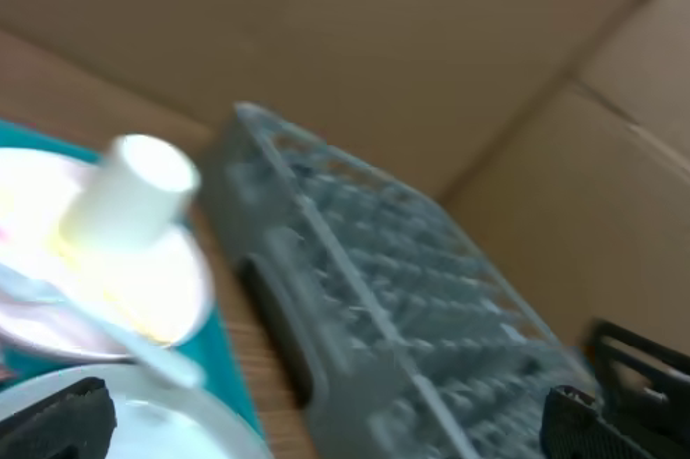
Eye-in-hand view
**how far till the fingertips are even with the cup
Use millimetres.**
The fingertips would draw even with the cup after a forward move of 206 millimetres.

**Left or right of the claw is the cup?**
For alignment with the cup, the direction of travel is left.

